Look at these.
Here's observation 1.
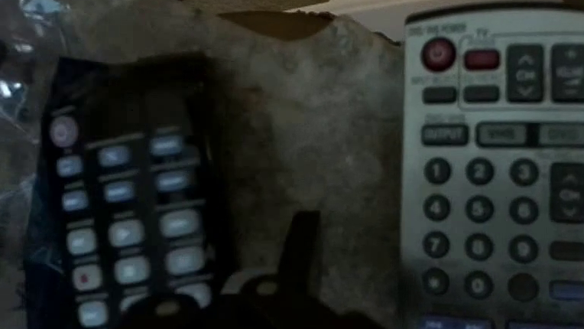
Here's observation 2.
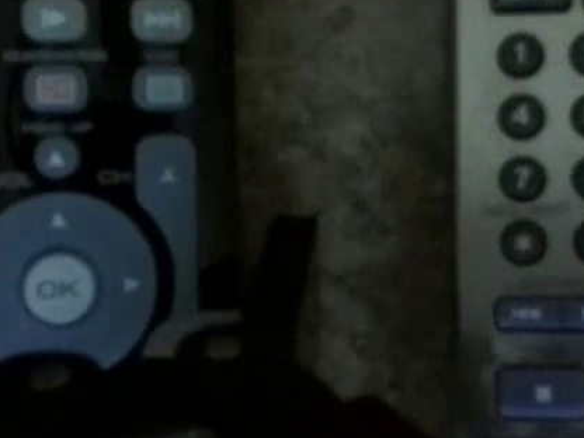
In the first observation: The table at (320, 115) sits 16.1 cm from the camera.
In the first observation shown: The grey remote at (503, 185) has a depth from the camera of 12.9 cm.
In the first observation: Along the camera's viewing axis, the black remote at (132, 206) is 15.5 cm out.
